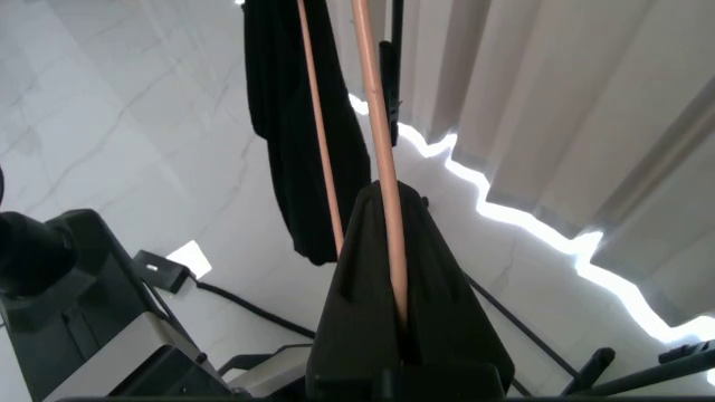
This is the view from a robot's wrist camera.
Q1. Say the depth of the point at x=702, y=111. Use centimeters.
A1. 69.2 cm

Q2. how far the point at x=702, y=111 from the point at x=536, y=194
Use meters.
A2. 0.470 m

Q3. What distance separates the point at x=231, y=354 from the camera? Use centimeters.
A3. 112.3 cm

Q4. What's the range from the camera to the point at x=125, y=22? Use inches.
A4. 86.6 in

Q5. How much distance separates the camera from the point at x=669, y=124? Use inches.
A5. 29.1 in

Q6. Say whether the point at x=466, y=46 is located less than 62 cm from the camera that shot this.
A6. no

